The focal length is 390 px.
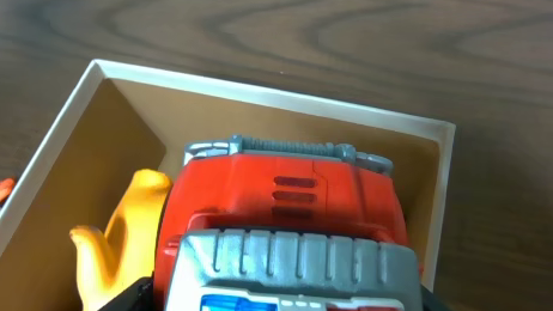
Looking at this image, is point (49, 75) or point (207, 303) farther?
point (49, 75)

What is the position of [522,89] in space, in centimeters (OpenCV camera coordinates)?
(17.9, -4.8, 28.1)

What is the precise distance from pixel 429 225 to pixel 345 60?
0.627 feet

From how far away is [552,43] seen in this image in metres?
0.295

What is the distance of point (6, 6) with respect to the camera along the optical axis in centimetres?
40.9

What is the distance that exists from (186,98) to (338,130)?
8.7cm

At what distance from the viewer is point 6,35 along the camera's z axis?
388 mm

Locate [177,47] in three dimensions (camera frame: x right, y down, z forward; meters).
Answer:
(-0.088, -0.096, 0.348)

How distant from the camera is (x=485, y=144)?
26.6 cm

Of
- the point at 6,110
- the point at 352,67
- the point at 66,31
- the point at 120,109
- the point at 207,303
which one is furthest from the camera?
the point at 66,31

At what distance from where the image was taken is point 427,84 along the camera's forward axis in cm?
29.4

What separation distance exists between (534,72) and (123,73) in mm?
284

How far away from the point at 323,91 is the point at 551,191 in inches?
6.59

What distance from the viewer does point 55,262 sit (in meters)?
0.202

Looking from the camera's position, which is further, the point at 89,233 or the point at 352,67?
the point at 352,67

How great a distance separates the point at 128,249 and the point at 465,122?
9.24 inches

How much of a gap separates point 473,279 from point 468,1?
228mm

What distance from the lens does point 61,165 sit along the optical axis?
199 mm

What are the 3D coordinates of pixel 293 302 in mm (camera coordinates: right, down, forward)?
(3, 24, 64)

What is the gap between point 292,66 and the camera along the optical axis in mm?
320

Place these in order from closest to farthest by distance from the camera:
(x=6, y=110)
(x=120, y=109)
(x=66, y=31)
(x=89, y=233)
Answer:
(x=89, y=233)
(x=120, y=109)
(x=6, y=110)
(x=66, y=31)

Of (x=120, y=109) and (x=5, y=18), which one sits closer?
(x=120, y=109)

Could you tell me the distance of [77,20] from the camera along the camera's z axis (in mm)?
382
